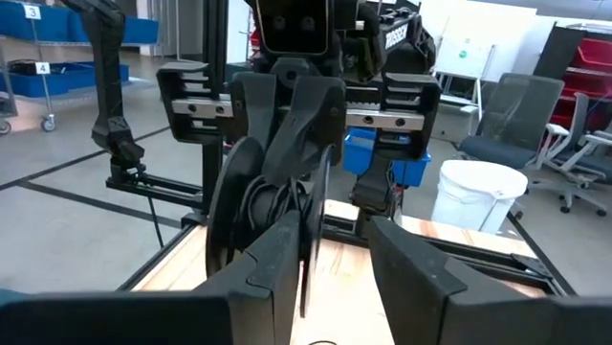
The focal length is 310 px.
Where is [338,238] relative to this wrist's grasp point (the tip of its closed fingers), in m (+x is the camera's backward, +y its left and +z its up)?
(-0.562, -0.058, -0.120)

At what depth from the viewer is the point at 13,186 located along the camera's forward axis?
1.995 m

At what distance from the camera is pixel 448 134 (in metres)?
4.253

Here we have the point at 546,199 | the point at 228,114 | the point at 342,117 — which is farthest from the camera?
the point at 546,199

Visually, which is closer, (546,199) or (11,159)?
(11,159)

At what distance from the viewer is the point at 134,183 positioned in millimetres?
750

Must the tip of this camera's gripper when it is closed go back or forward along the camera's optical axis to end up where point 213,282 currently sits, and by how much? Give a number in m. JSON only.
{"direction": "back", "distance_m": 0.049}

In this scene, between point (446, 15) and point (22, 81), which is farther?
point (446, 15)

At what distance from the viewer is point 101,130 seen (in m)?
0.702

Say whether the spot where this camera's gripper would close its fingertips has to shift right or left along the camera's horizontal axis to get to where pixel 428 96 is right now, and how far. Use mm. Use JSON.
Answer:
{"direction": "right", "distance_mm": 63}

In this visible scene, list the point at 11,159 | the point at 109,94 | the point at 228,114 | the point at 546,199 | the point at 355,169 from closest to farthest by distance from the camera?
the point at 228,114
the point at 109,94
the point at 355,169
the point at 11,159
the point at 546,199

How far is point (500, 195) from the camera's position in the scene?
1575 mm

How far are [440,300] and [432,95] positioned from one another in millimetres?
153

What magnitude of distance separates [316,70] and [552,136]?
293.7 centimetres

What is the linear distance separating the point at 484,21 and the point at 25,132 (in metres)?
5.057

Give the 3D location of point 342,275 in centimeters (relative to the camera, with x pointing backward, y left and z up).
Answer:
(-58.0, -6.6, -19.0)

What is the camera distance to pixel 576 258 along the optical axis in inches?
83.48

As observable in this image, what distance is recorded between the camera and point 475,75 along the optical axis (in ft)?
13.212

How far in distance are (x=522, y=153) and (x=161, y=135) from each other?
3.259 metres

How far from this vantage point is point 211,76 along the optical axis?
0.210 meters

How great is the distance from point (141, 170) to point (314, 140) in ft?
2.376

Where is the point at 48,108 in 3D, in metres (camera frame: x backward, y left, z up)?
(-2.880, 2.437, 0.613)

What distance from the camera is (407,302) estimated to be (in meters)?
0.075

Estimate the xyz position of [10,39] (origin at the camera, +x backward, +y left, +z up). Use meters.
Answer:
(-2.725, 2.632, 1.187)

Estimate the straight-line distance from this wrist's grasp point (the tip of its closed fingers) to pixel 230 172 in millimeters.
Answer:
48

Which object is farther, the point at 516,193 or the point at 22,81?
the point at 22,81

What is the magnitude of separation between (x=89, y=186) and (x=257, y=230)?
2.478 metres
